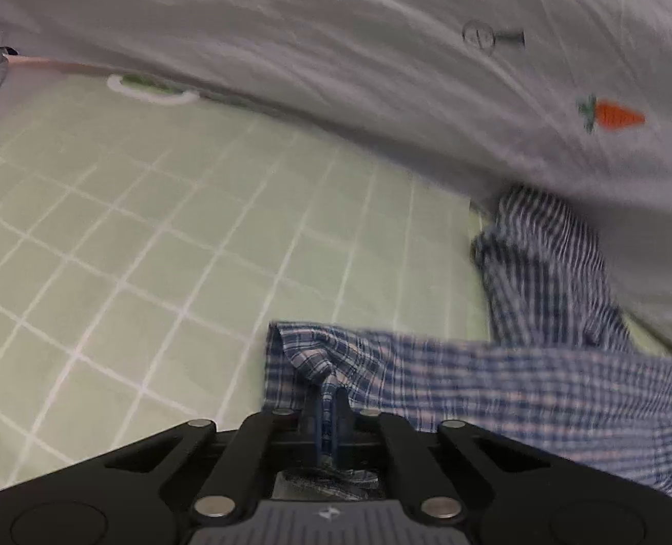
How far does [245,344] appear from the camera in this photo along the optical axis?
0.591 feet

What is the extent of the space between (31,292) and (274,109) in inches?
9.15

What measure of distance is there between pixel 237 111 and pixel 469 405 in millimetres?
279

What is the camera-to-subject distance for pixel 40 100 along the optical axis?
0.770ft

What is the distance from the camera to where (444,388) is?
0.639 ft

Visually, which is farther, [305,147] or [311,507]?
[305,147]

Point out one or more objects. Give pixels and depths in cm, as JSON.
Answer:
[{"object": "green grid-patterned sheet", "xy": [149, 240], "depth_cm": 19.6}]

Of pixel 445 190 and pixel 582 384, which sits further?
pixel 445 190

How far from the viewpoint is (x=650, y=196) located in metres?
0.278

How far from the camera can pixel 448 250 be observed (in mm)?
286

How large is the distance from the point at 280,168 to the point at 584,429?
0.907 feet

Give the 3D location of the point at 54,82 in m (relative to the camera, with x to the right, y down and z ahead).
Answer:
(-0.251, -0.181, 0.255)

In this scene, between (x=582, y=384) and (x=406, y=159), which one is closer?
(x=582, y=384)

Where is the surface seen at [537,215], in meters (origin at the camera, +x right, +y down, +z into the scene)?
(0.186, -0.056, 0.326)

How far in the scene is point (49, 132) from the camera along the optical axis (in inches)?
8.56

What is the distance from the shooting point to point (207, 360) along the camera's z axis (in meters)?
0.168

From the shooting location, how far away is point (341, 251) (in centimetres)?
24.2

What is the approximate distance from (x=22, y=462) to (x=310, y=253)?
0.623 feet
